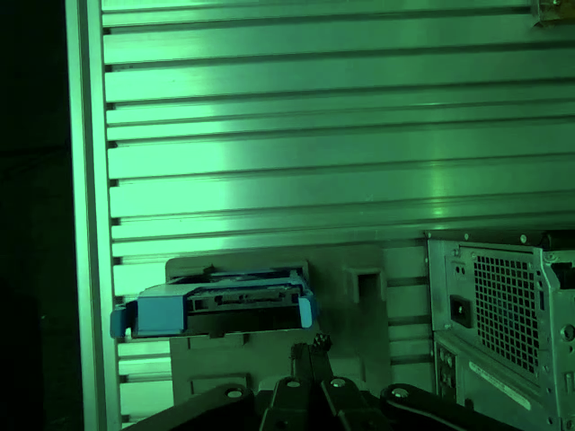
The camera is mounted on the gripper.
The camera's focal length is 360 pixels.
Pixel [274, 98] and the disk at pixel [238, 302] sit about 23.6 cm from each other.
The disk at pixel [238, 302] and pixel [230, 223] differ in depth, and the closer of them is the disk at pixel [238, 302].
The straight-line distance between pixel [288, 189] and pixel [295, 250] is 6.3 cm.
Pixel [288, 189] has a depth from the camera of 36.5 cm.
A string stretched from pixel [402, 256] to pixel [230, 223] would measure 18.0 cm.
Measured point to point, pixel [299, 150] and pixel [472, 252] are 18.7 cm apart.
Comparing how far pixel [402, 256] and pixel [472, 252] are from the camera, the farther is pixel [402, 256].
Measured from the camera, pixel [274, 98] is 36.7 cm away.
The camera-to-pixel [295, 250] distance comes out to 36.0 cm.
